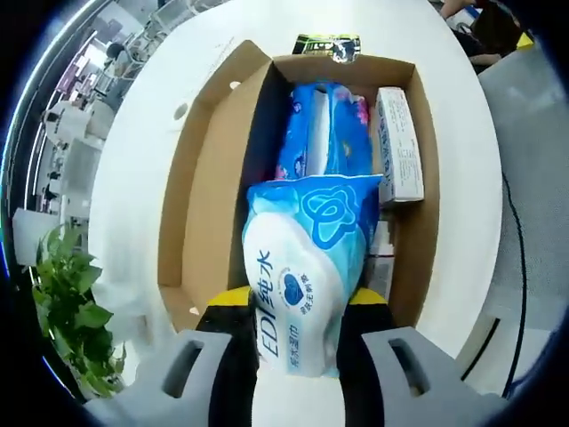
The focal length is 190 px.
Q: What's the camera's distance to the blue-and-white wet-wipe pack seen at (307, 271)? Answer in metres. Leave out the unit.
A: 0.08
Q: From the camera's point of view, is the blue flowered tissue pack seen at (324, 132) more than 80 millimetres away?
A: yes
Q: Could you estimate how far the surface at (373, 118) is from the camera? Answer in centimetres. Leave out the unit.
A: 19
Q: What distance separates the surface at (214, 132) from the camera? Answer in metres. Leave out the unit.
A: 0.22
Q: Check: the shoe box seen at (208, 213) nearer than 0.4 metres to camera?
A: yes
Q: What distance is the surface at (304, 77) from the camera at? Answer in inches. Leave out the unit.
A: 7
